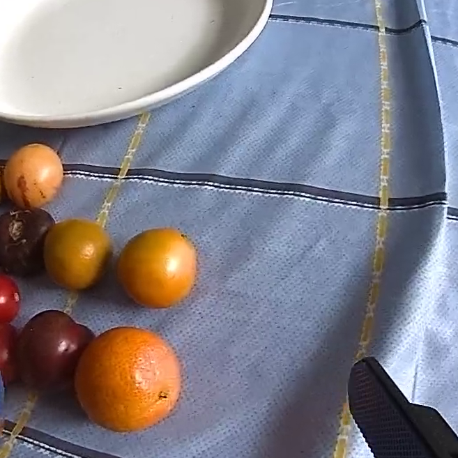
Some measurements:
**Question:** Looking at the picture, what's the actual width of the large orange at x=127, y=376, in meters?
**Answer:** Maybe 0.046 meters.

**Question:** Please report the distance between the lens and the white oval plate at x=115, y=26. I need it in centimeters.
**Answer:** Maybe 31.9 centimeters.

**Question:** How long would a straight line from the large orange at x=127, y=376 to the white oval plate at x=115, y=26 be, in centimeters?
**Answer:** approx 27.9 centimeters

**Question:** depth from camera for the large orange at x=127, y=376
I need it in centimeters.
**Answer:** That's 16.7 centimeters.

